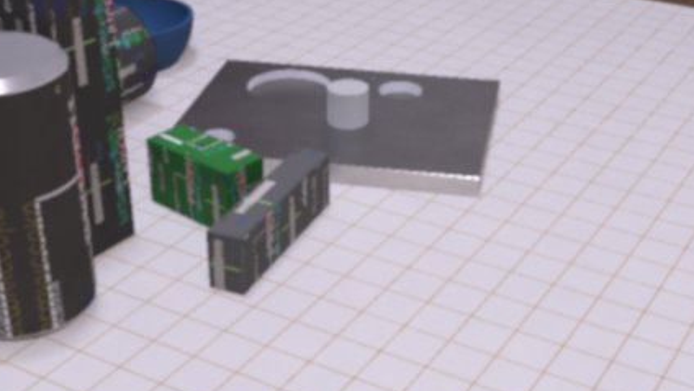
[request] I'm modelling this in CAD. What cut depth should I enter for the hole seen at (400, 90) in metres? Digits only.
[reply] 0.007
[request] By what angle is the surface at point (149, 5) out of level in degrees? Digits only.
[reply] 80
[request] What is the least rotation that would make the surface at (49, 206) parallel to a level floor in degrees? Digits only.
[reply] 90
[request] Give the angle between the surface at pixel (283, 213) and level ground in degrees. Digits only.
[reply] 90
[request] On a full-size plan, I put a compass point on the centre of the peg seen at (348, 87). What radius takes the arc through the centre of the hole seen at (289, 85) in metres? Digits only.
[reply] 0.067
